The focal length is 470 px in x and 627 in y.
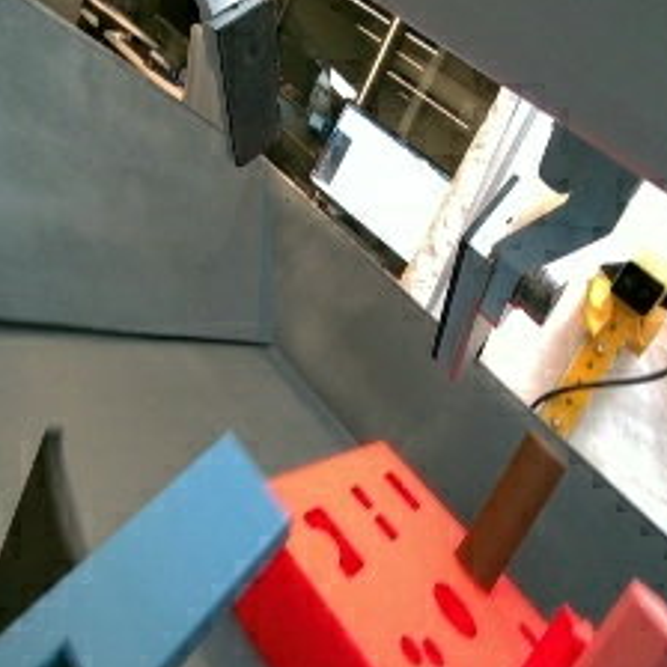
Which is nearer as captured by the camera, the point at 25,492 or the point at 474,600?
the point at 25,492

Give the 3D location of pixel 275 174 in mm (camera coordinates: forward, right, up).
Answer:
(675, -85, 175)

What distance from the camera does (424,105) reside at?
466.3 cm

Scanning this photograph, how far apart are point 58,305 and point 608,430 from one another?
0.613 m

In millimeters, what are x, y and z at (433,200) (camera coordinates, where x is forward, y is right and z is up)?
(2370, 508, 508)

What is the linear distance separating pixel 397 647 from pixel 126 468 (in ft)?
0.623

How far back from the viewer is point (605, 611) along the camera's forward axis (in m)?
0.464

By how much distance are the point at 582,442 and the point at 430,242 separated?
0.269 m

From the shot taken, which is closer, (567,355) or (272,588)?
(272,588)

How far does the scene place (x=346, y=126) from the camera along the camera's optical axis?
2.602 meters

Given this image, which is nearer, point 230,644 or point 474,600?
point 230,644

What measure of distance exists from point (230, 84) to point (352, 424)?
0.466m

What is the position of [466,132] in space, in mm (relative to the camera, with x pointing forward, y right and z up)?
(4490, 1284, 1463)

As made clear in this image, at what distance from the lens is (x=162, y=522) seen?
6.57 inches

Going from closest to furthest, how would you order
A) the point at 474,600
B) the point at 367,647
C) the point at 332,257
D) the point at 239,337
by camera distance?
1. the point at 367,647
2. the point at 474,600
3. the point at 239,337
4. the point at 332,257

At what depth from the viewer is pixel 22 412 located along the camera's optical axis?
0.283m

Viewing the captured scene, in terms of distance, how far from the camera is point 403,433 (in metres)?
0.561

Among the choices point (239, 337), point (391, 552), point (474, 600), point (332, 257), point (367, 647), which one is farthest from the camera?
point (332, 257)

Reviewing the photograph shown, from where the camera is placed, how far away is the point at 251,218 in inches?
24.49

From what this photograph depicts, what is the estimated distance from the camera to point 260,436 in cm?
44.5

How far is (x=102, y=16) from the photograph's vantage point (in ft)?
12.345

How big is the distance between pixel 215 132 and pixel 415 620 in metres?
0.474

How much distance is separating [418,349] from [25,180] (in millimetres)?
421
